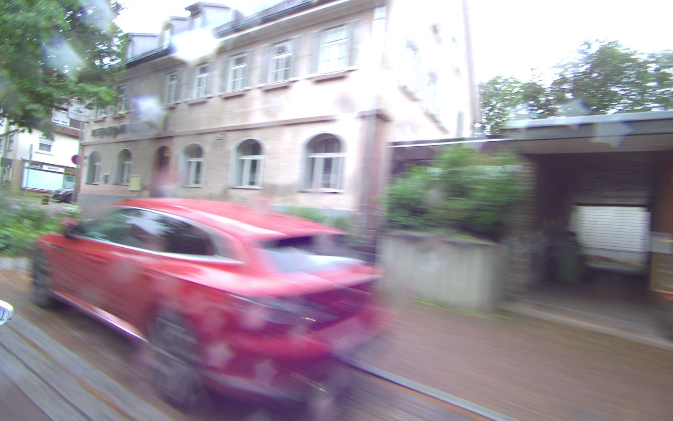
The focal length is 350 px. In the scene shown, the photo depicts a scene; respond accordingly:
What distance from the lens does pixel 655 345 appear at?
534cm

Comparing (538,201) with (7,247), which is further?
(538,201)

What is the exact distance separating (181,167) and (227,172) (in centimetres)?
299

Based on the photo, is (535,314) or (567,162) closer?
(535,314)

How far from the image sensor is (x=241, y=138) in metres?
12.5

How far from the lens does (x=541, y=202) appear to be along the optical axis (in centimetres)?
847

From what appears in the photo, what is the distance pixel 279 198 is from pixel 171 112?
757 cm

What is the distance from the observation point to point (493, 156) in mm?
7074

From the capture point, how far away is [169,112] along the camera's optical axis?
15.1m

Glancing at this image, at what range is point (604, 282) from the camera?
31.0 feet

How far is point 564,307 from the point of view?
6911 millimetres

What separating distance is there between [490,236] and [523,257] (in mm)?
920

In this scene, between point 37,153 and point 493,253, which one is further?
point 37,153

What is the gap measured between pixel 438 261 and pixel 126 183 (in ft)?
55.0

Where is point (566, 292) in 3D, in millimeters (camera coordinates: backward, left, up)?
(-8145, -5381, -1641)

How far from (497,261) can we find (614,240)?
1209 cm

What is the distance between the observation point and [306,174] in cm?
1104

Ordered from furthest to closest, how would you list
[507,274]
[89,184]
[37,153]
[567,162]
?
1. [37,153]
2. [89,184]
3. [567,162]
4. [507,274]

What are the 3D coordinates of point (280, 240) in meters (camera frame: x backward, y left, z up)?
(-2.72, 0.45, -0.15)

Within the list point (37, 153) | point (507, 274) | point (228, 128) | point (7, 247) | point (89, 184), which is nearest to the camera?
point (7, 247)

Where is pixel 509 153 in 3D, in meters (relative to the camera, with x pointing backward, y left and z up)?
(-8.36, -4.15, 1.54)

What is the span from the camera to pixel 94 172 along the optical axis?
63.3 feet

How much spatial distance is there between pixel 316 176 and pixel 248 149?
327 centimetres
